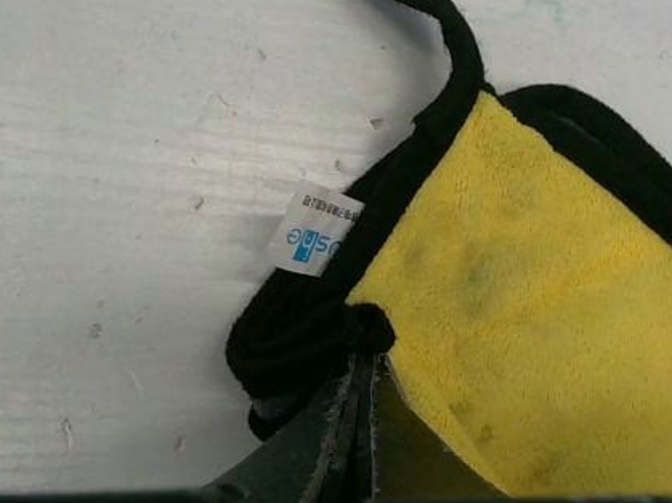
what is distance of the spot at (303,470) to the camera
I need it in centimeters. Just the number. 8.4
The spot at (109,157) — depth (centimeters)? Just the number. 14.7
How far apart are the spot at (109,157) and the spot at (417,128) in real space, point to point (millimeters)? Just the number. 73
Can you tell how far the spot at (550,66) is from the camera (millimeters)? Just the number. 179
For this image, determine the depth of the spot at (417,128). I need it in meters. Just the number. 0.159
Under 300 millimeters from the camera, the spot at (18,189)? yes
